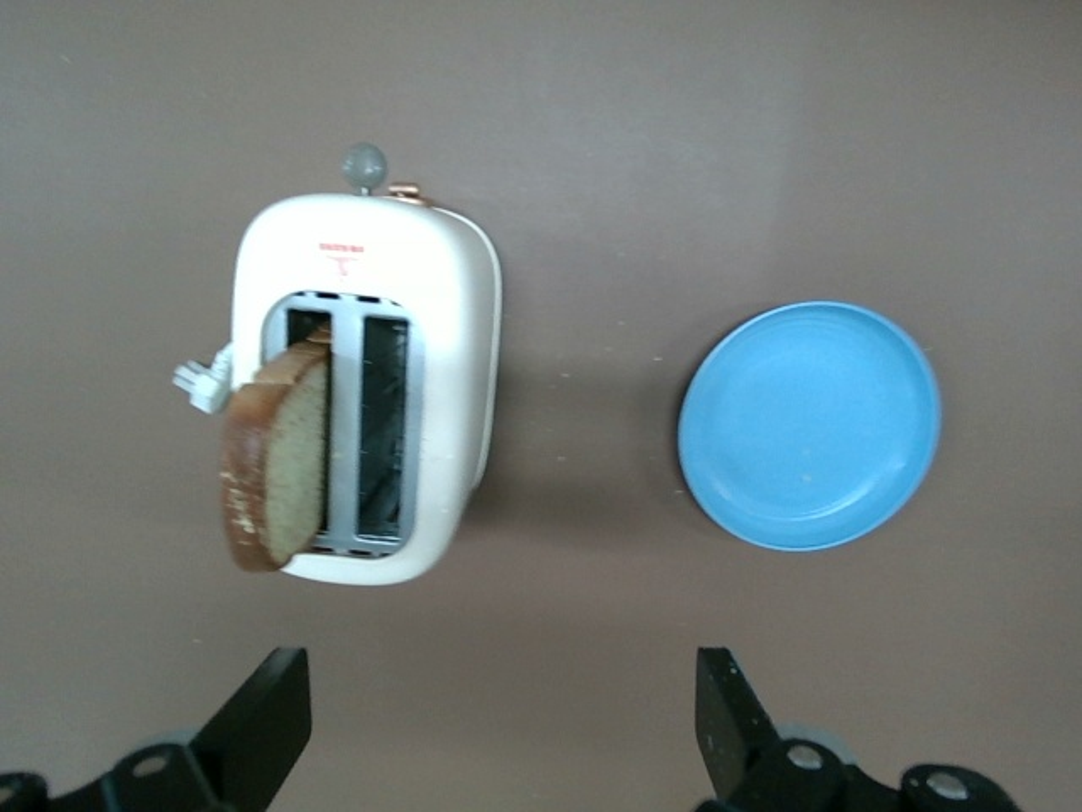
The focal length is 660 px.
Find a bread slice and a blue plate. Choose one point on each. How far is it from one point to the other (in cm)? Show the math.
Bread slice: at (276, 415), depth ≈ 29.9 cm
Blue plate: at (808, 418), depth ≈ 51.8 cm
Gap across the image ≈ 33.1 cm
Depth gap = 51.8 - 29.9 = 21.9 cm
Distance = √(gap across the image² + depth gap²) = √(33.1² + 21.9²) = 39.7 cm
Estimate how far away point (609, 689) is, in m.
0.58
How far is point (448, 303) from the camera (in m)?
0.35
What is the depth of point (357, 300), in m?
0.35
